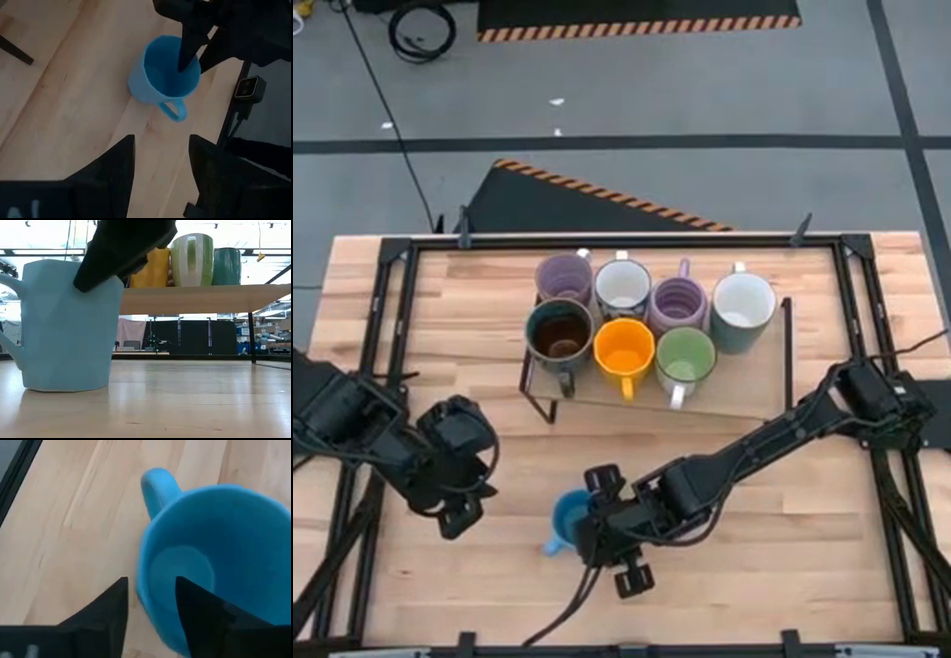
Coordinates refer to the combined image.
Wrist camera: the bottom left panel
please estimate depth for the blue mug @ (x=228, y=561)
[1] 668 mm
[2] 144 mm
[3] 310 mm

[2] 144 mm

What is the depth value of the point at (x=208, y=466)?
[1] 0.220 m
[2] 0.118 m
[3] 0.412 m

[1] 0.220 m

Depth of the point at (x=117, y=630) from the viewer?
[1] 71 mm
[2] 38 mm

[1] 71 mm

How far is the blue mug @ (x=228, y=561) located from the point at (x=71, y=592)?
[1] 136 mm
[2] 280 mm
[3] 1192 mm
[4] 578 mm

[1] 136 mm

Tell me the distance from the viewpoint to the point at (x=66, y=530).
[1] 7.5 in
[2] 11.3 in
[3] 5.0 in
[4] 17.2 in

[1] 7.5 in

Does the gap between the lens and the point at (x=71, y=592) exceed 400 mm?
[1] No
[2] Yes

[1] No

